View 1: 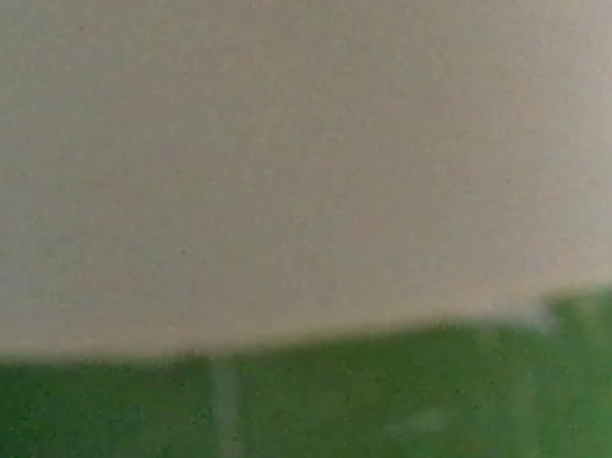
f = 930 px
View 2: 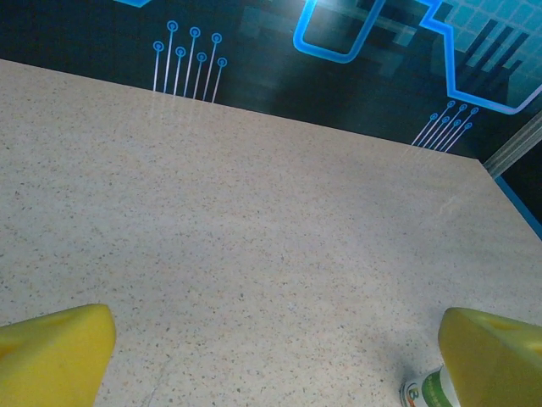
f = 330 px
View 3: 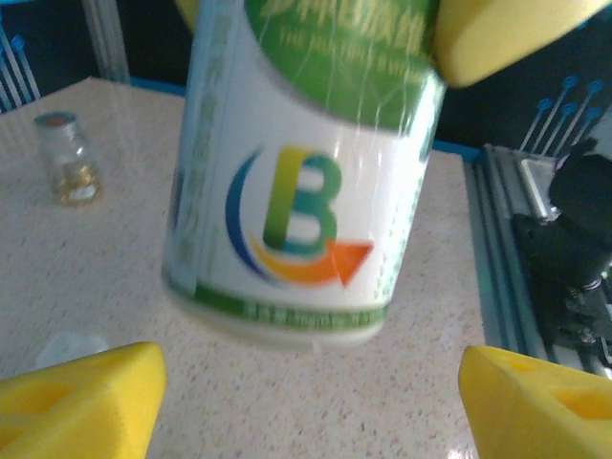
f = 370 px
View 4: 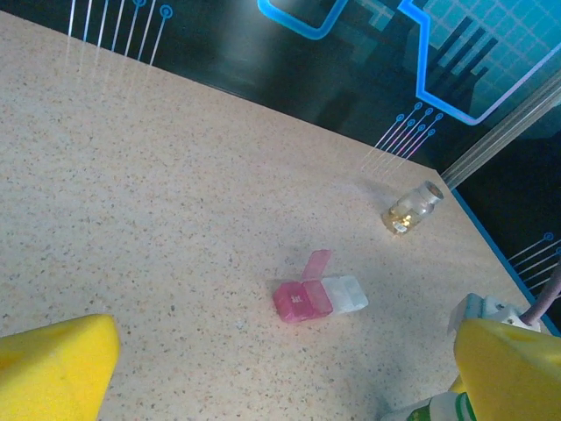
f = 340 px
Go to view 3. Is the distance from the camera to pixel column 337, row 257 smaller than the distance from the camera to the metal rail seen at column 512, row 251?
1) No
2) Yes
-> 2) Yes
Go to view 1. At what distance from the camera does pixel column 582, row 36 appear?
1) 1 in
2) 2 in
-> 2) 2 in
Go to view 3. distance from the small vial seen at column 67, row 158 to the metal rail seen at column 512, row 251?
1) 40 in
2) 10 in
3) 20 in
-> 3) 20 in
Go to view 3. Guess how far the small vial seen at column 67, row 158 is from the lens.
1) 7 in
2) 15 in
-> 2) 15 in
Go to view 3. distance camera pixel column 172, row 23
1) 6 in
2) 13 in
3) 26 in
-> 3) 26 in
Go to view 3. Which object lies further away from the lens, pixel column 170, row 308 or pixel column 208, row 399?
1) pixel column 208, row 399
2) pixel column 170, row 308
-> 2) pixel column 170, row 308
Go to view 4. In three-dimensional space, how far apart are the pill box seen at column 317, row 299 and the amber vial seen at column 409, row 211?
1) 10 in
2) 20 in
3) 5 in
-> 1) 10 in
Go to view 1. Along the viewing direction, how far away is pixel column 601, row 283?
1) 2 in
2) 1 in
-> 1) 2 in
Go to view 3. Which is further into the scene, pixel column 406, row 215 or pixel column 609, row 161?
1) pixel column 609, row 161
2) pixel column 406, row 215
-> 1) pixel column 609, row 161
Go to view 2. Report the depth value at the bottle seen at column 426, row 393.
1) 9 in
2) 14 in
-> 2) 14 in
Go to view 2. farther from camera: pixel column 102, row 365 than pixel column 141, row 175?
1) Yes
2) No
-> 2) No
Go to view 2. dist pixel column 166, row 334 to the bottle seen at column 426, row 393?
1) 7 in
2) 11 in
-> 2) 11 in
